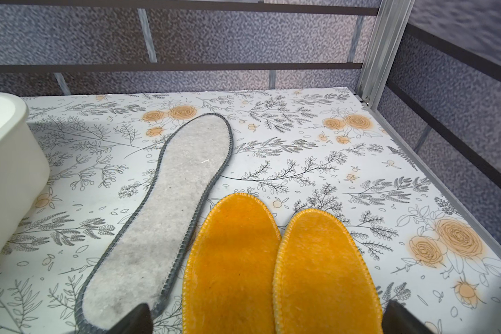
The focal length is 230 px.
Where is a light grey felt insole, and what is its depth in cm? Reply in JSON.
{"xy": [126, 282], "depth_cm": 16.7}
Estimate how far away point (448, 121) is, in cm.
32.2
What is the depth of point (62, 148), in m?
0.266
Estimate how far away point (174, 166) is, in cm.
25.0
